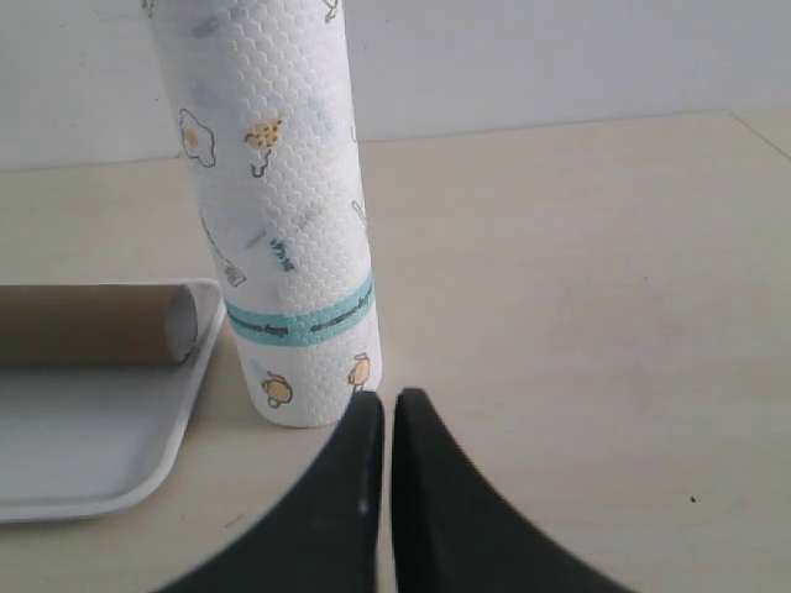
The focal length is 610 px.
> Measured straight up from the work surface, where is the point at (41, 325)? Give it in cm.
4.6
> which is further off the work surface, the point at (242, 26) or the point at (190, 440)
point at (242, 26)
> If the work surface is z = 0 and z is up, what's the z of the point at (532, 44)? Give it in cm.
8.9
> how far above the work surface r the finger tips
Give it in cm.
17.4
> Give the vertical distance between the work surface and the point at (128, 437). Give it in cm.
0.0
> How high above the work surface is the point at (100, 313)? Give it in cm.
4.9
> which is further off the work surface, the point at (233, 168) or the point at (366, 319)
point at (233, 168)
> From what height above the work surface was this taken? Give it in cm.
26.9
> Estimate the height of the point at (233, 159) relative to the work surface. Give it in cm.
16.6
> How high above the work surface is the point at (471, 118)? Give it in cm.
1.6
